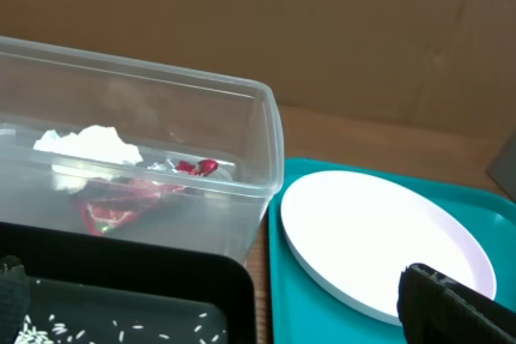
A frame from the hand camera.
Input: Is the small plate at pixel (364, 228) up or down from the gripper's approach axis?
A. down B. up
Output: A.
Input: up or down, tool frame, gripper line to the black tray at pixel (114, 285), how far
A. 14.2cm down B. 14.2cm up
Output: A.
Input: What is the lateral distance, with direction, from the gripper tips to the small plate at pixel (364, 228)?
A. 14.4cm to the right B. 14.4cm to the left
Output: A.
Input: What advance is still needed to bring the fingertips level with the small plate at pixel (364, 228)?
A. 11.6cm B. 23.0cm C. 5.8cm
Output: B.
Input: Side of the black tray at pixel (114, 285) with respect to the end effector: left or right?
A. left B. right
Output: A.
